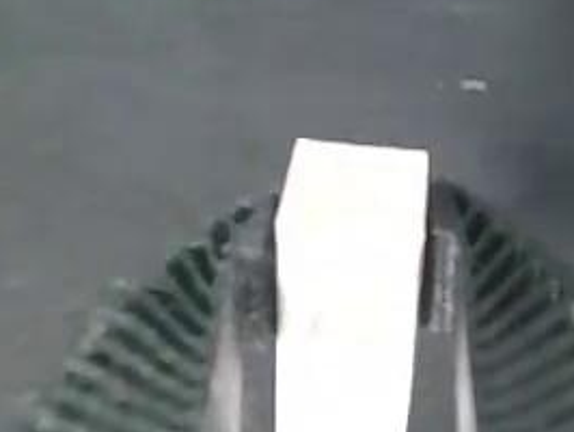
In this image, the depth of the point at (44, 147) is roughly 0.183 meters.
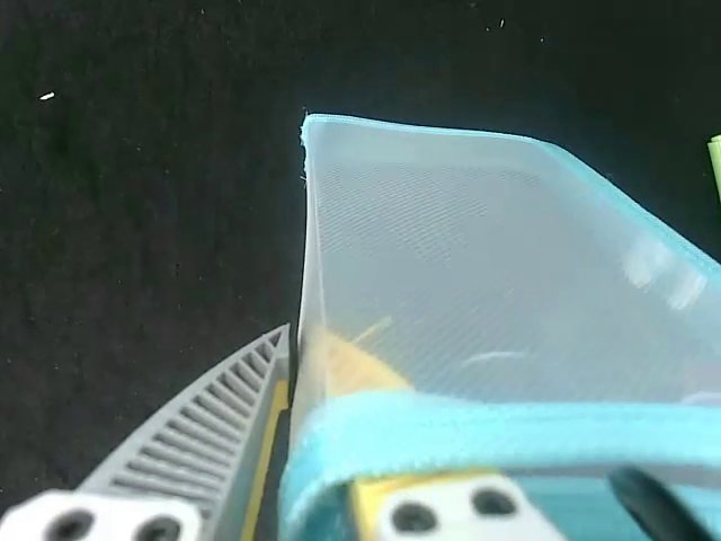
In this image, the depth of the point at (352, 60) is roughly 0.270 meters.
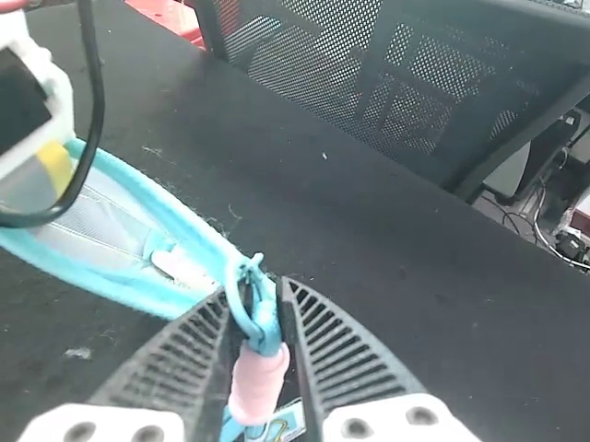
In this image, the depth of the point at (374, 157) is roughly 0.440 meters.
